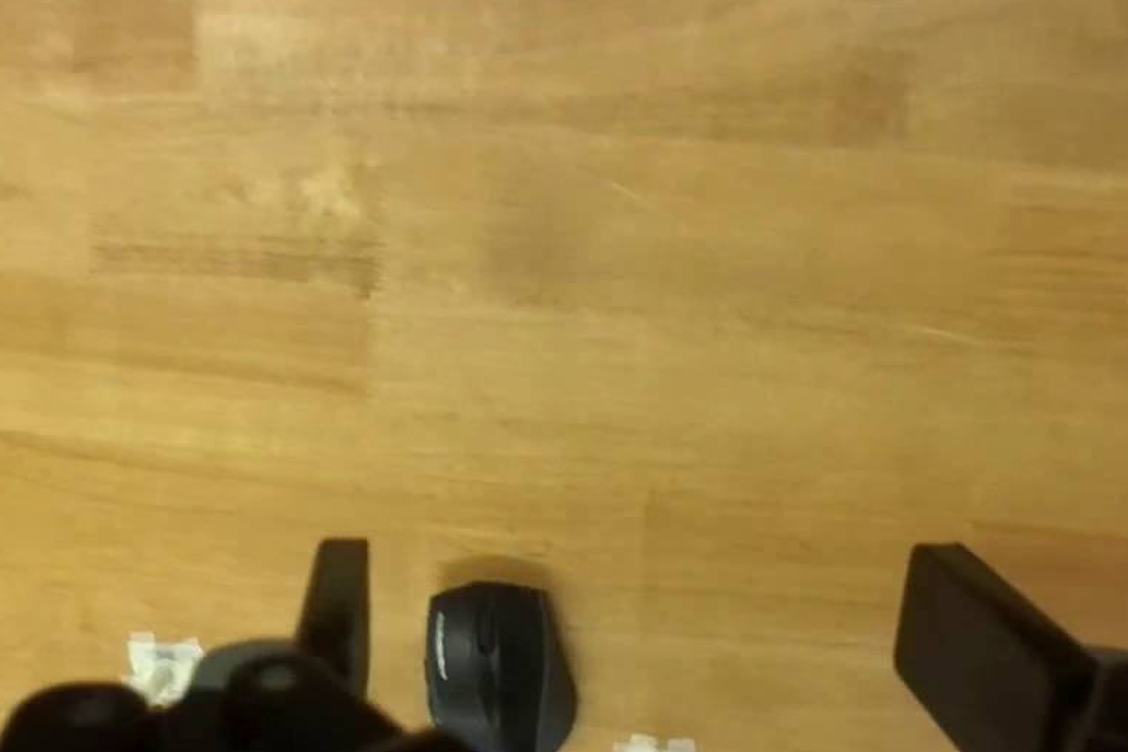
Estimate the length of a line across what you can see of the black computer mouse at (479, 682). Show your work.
Real size: about 6.7 cm
Opposite edges: (428, 698), (564, 658)
Size in pixels = sqrt((564 - 428)^2 + (698 - 658)^2) = 142 px
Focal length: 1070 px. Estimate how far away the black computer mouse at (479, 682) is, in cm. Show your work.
Distance = focal length * real size / size in pixels = 1070 * 6.7 / 142 = 50.5 cm
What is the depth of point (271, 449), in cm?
51.0
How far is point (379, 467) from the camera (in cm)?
50.6
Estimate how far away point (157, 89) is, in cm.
46.8
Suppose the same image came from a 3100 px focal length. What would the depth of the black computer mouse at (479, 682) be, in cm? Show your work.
Distance = focal length * real size / size in pixels = 3100 * 6.7 / 142 = 146.3 cm
